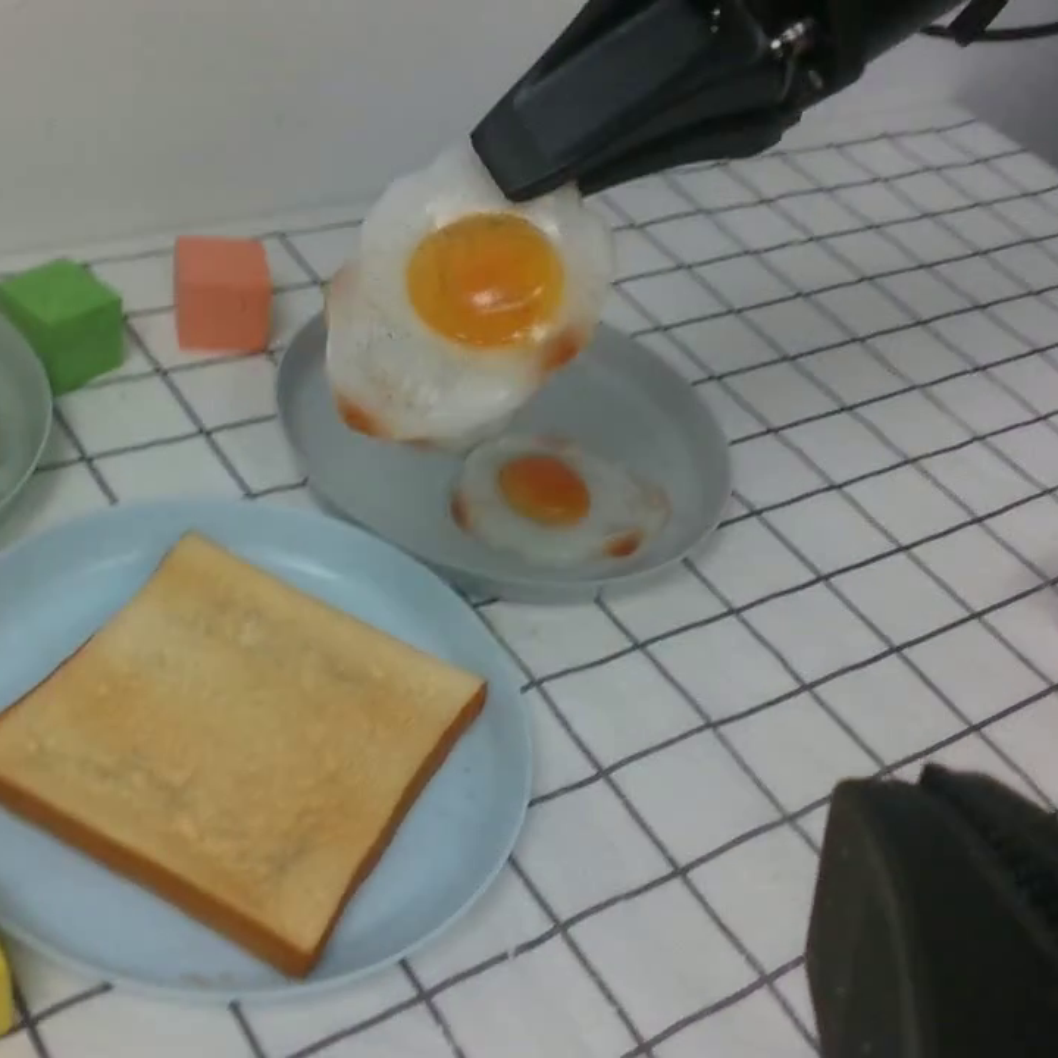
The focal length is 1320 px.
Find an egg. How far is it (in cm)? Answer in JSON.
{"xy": [466, 296], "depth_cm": 33.2}
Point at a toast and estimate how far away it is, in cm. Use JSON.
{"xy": [224, 747], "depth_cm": 38.4}
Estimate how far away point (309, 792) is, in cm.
37.9
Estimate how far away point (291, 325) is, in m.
0.57
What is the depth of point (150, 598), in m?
0.42
